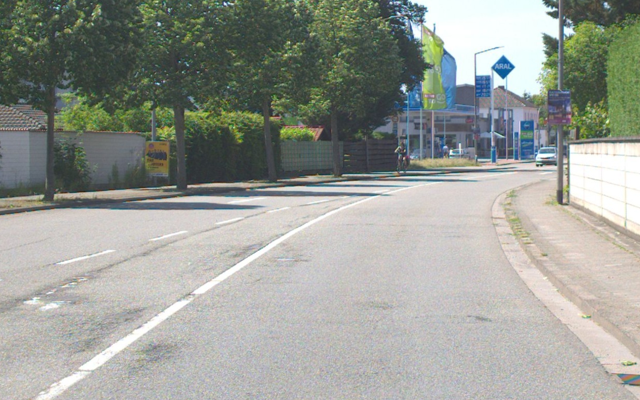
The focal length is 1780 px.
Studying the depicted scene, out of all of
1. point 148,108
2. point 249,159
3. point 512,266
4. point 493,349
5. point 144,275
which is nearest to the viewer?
point 493,349

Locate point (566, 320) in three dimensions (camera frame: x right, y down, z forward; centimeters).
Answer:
(213, 104, 1540)

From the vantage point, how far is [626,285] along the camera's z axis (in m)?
18.6

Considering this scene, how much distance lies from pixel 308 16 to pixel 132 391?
58.0m

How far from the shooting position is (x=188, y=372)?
12.0m

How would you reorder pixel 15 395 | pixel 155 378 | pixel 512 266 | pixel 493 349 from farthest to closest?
pixel 512 266 > pixel 493 349 > pixel 155 378 > pixel 15 395

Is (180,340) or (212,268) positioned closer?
(180,340)

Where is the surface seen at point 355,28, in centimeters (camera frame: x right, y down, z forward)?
(159, -749, 7836)

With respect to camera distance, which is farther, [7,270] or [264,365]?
[7,270]

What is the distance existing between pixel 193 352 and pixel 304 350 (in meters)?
0.81

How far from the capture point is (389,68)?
79675mm

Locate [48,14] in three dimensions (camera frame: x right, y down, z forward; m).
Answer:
(-6.57, -4.46, 43.06)

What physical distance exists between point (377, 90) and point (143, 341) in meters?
65.1

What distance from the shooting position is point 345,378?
11638 mm

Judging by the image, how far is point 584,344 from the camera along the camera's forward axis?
13608 millimetres

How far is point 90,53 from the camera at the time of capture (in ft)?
142

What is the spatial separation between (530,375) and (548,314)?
14.2ft

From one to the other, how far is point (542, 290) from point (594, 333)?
14.1 feet

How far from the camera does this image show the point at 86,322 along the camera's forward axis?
15.3 meters

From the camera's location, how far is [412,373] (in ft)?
39.1

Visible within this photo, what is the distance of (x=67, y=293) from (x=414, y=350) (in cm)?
596

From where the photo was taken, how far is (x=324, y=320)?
50.6ft

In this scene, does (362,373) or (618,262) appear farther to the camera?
(618,262)
